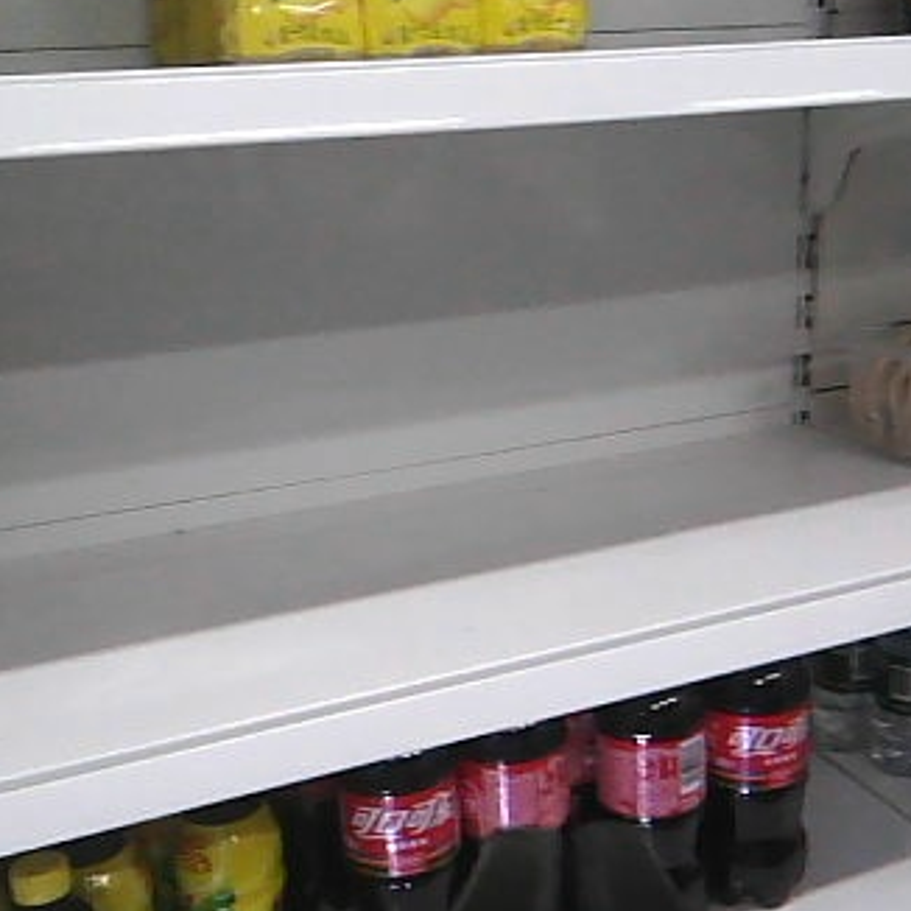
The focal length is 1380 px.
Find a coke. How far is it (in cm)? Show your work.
Position in the image: (758, 708)
Opposite edges: (711, 780), (806, 784)
Span in the image = √((806 - 711)² + (784 - 780)²) = 95 px
Real span ≈ 7.1 cm
Depth = focal length · real span / span in the image = 1380 · 7.1 / 95 = 103.1 cm
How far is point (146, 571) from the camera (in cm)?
89.0
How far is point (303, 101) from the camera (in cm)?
58.5
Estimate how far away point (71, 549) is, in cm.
94.1
